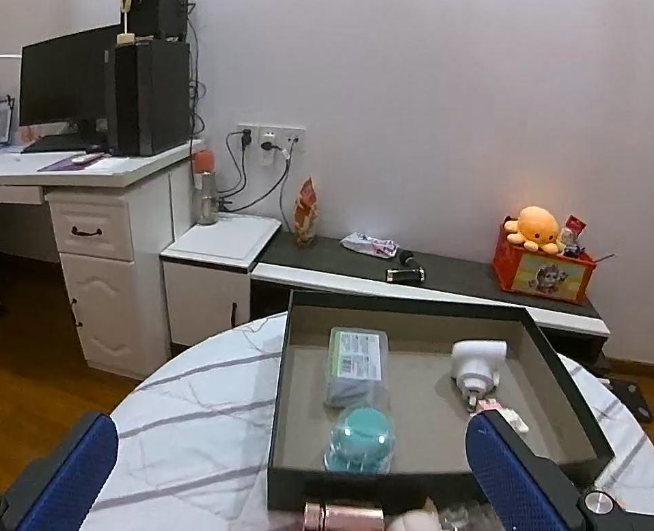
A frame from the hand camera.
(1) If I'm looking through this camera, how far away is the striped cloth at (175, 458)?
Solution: 0.290 metres
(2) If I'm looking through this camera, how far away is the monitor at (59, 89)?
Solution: 1.270 metres
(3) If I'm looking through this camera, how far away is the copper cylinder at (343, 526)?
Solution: 0.222 metres
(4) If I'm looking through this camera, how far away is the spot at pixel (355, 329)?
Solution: 0.429 metres
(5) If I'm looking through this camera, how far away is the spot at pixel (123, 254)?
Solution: 1.090 metres
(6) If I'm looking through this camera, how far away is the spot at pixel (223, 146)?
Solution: 1.457 metres
